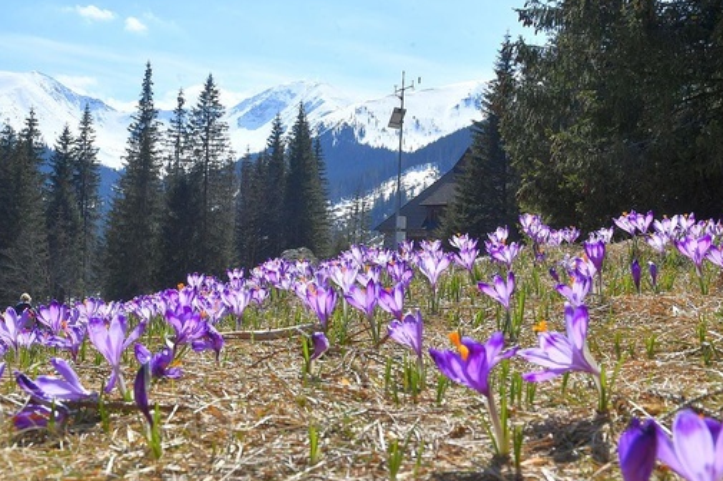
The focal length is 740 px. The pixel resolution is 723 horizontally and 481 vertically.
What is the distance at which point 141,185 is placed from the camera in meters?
48.3

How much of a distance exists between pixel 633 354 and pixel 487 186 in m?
34.0

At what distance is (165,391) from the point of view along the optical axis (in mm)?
2317

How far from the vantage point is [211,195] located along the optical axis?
52.1m

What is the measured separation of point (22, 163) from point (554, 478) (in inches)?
2112

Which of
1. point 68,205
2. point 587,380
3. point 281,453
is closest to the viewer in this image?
point 281,453

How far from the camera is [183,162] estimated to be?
2192 inches

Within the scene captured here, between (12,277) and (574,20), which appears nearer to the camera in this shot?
(574,20)

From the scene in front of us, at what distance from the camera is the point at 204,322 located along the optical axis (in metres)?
2.69

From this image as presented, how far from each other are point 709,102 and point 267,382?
13.3 metres

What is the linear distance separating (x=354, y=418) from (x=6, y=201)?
172ft

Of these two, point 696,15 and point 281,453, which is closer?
point 281,453

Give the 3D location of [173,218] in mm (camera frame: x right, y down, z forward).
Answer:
(-11930, -1401, 47713)

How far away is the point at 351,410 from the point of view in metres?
2.12

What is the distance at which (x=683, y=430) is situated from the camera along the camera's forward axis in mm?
1130

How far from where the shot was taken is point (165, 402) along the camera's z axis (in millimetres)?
2124

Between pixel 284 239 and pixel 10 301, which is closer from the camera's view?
pixel 10 301

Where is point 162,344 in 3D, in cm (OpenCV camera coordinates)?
(-94, 49, 354)

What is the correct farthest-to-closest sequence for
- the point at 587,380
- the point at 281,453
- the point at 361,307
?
the point at 361,307 → the point at 587,380 → the point at 281,453

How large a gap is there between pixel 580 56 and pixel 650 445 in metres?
14.0

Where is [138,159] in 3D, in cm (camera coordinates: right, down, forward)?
(-1449, -524, 4877)

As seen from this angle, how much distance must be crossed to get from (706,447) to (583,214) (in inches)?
566

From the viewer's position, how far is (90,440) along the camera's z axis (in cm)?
188
